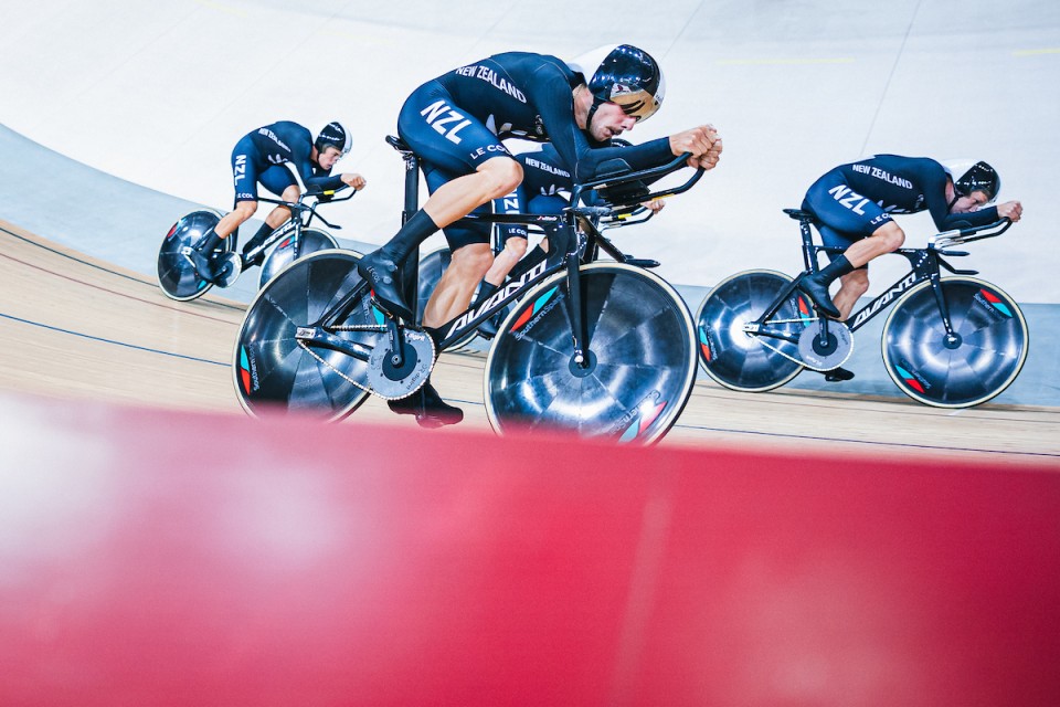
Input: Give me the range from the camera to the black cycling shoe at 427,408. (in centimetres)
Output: 339.7cm
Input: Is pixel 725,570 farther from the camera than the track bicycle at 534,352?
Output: no
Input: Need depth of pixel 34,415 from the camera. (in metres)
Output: 1.845m
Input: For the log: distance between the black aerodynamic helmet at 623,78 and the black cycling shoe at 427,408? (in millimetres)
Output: 1254mm
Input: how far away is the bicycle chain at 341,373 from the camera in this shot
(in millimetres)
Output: 3520mm
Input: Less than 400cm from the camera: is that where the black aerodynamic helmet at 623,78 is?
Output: yes
